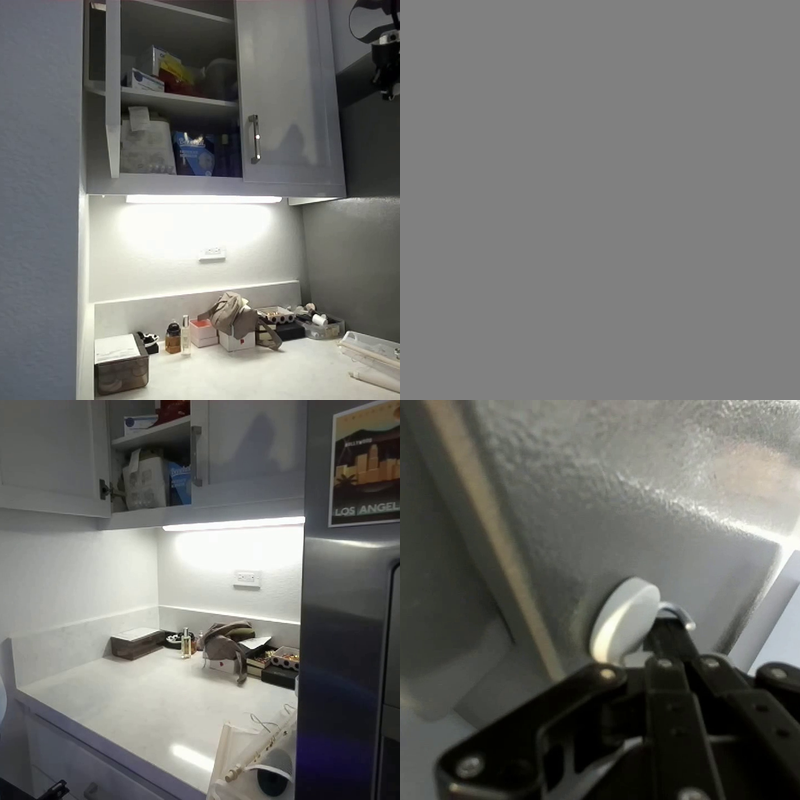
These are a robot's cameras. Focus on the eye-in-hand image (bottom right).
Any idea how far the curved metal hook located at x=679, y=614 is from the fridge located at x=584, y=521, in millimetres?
77 mm.

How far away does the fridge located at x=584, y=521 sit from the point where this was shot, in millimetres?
107 mm.

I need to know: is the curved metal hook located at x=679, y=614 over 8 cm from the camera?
Yes.

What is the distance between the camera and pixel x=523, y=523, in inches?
3.5 in.

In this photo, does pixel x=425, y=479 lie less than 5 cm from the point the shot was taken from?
No.

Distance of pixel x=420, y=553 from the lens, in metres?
0.084 m.

